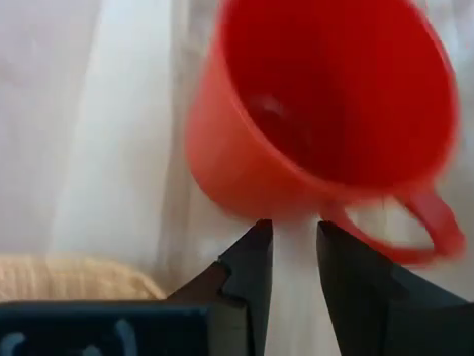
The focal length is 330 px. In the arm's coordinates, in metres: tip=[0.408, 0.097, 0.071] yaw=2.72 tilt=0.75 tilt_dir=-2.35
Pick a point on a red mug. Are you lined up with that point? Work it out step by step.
Red mug: pixel (243, 189)
Where the gripper would land if lowered straight down: (248, 254)
Gap right in the image ≈ -0.017 m
Gap up in the image ≈ 0.018 m
Image right, in the arm's axes = (cos(yaw), sin(yaw)) = (cos(2.72), sin(2.72)) = (-0.912, 0.409)
Image up, in the arm's axes = (-sin(yaw), cos(yaw)) = (-0.409, -0.912)
Move = gap right * image right + gap up * image up = -0.017 * (-0.912, 0.409) + 0.018 * (-0.409, -0.912) = (0.008, -0.023) m
New position = tip + move = (0.408, 0.097) + (0.008, -0.023) = (0.416, 0.074) m
Distance to move = sqrt(0.008^2 + (-0.023)^2) = 0.024 m
Lined up (within 0.02 m)? 0.024 >= 0.02, so no
